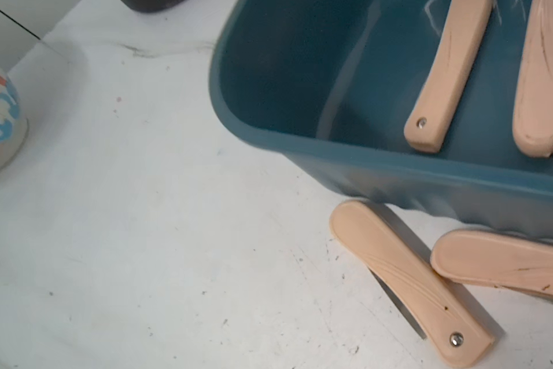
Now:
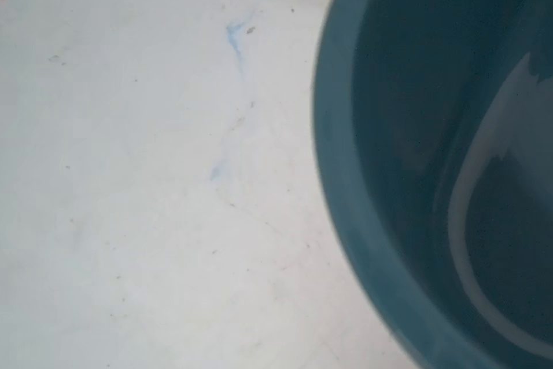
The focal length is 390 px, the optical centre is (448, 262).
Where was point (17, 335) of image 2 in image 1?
[136, 247]
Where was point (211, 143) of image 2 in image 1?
[217, 140]
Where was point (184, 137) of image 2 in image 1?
[204, 141]
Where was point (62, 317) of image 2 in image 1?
[155, 234]
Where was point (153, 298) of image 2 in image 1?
[193, 216]
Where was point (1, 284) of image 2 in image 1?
[128, 227]
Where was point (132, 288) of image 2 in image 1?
[184, 214]
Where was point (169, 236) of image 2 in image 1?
[199, 187]
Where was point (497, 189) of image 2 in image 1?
[346, 122]
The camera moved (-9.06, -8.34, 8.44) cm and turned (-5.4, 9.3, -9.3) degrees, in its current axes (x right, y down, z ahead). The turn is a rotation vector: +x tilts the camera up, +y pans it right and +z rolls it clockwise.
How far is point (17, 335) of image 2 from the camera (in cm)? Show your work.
Same point in image 1: (136, 247)
Lens distortion: small
Without the rotation = (136, 247) rotated by (5.4, -9.3, 9.3) degrees = (21, 139)
Parallax in y = 139 − 335 = -196 px
Pixels from centre = 139 − 262 = -123 px
Depth = (focal length × move down − pixels from centre × move ahead) ÷ parallax = (390 × (-8.34) − (-123) × 8.44) ÷ (-196) = (-3252.6 − (-1038.12)) ÷ (-196) = -2214.48 ÷ (-196) = 11.3 cm
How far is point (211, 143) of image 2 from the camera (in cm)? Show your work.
Same point in image 1: (217, 140)
Lens distortion: small, but non-square pixels can throw off triangulation
Estimated depth ≈ 12.9 cm
